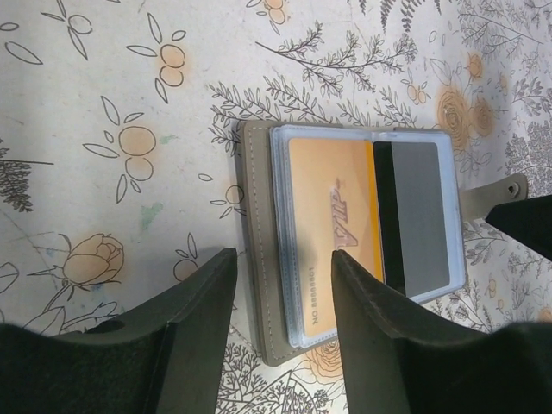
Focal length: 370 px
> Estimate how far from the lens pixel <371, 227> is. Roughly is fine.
18 cm
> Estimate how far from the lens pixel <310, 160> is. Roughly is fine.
16 cm
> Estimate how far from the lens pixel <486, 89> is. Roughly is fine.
28 cm
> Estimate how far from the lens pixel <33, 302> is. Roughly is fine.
12 cm
